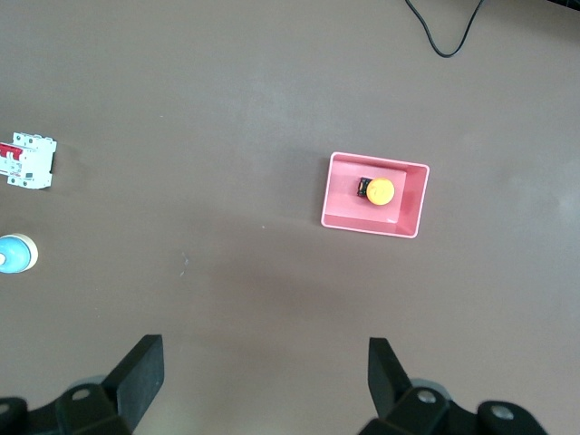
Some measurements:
[INFO] gripper tip distance to the yellow button: 37.1 centimeters
[INFO] gripper tip distance to the pink box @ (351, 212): 43.6 centimeters
